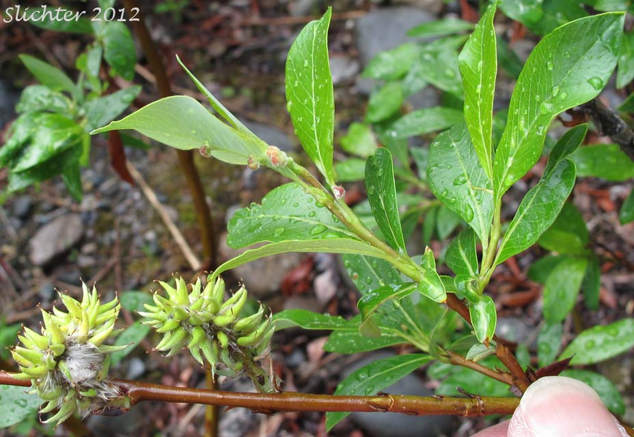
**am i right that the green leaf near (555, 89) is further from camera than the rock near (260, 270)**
No

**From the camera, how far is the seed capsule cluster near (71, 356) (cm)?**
15.4 cm

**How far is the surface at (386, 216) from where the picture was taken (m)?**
0.173 m

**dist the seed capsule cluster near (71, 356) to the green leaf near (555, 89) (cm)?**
9.9 cm

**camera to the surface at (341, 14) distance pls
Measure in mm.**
489 mm

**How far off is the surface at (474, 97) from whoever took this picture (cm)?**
16.9 cm

